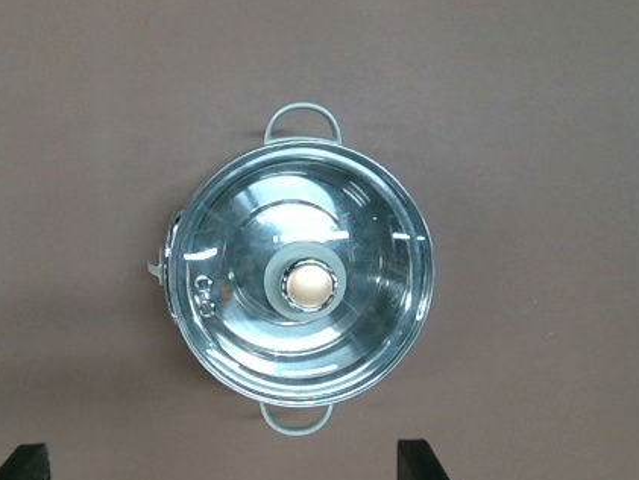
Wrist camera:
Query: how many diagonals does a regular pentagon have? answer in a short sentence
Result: A regular pentagon has five diagonals.
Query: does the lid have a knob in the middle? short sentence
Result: Yes, there's a round knob in the middle of the lid.
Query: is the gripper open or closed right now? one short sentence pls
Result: The gripper is open, with its two fingers well apart.
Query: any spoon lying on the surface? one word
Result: No
Query: I need the approach-axis distance from the fingertips to the pot at (301, 271). Tell me briefly.
Result: The pot at (301, 271): 31.6 centimetres.
